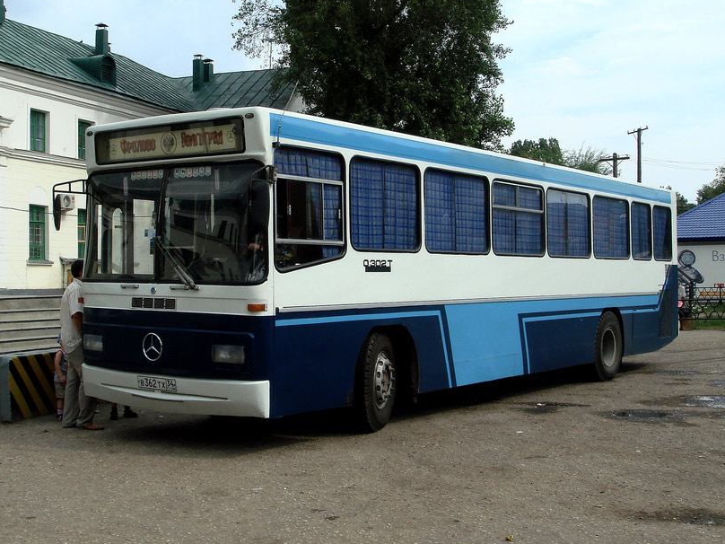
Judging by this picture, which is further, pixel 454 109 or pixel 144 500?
pixel 454 109

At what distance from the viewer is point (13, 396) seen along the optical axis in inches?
391

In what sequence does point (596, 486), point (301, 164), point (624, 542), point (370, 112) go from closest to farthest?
point (624, 542), point (596, 486), point (301, 164), point (370, 112)

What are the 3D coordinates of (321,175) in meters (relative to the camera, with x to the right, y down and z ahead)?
(-0.39, -0.93, 8.70)

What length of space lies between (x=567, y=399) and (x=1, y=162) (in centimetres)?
2365

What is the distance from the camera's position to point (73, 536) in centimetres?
563

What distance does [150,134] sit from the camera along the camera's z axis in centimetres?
857

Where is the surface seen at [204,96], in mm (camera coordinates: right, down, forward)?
(-8606, -9535, 48700)

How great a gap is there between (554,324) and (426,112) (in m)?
19.3

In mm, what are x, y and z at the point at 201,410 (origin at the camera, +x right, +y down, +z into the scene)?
(-1433, 1233, 8007)

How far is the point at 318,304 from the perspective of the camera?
27.9 feet

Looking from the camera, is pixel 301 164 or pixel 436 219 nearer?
pixel 301 164

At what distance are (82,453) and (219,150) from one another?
3.05m

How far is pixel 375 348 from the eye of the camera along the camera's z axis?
925 centimetres

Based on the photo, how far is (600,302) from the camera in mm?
14057

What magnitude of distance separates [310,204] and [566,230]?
19.2ft

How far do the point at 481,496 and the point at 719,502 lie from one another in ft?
5.66

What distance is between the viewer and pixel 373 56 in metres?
30.4

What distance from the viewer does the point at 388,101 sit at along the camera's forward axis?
3067cm

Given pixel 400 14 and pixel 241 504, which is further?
pixel 400 14

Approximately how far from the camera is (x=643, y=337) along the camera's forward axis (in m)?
15.6

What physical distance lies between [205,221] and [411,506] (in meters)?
3.23

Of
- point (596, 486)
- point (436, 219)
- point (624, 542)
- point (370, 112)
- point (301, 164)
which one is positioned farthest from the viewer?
point (370, 112)
